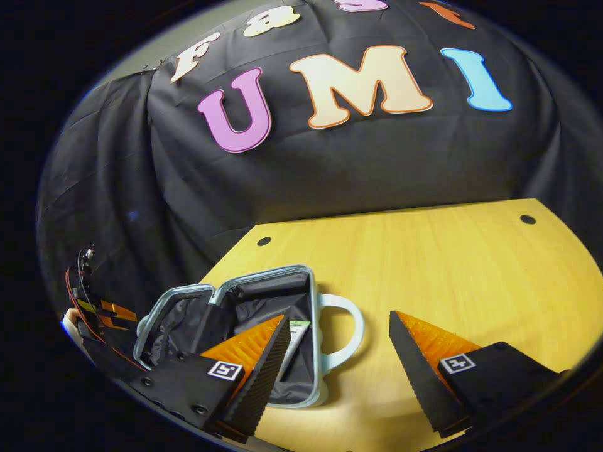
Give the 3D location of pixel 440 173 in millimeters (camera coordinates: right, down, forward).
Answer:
(405, -185, 479)

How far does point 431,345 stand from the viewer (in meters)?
0.076

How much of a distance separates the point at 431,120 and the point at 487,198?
354mm

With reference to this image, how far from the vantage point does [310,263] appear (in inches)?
19.86

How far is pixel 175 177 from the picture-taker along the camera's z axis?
0.756 m

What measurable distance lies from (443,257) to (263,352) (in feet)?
1.421

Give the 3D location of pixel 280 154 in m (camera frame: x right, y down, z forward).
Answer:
(-0.073, -0.253, 0.594)

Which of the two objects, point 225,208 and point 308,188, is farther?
point 225,208

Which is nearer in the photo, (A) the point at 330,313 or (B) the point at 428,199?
(A) the point at 330,313

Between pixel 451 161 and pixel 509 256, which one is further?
pixel 451 161

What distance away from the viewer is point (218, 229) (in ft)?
2.770

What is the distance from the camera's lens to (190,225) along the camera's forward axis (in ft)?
2.793

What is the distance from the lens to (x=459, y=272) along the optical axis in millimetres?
309

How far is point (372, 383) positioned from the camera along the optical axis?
0.192 meters

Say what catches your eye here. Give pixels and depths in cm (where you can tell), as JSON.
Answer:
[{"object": "table", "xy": [437, 263], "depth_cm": 35.8}, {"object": "pale blue handle", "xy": [342, 332], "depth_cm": 29.9}, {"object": "suitcase", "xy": [229, 332], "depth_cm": 32.0}, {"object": "tube", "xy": [296, 337]}]

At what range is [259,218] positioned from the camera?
764 mm

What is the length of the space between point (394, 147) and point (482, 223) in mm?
358

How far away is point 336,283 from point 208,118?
0.742 metres
